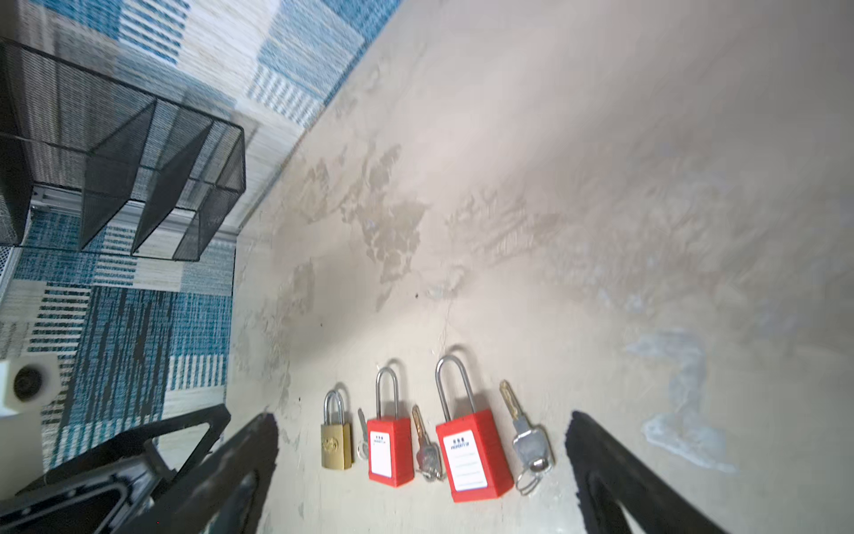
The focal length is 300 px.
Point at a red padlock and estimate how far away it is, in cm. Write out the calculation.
Pixel: (476, 460)
Edges: (437, 434), (494, 420)
Span in the image = √((494 − 437)² + (434 − 420)²) = 59 px
True span ≈ 4.2 cm
Distance from the camera = focal length × true span ÷ span in the image = 300 × 4.2 ÷ 59 = 21.4 cm
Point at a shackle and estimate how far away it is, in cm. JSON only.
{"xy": [449, 357], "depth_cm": 24.3}
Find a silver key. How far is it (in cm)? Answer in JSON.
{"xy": [428, 457], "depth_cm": 24.4}
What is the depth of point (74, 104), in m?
0.471
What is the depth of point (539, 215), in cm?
20.7
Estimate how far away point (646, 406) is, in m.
0.153
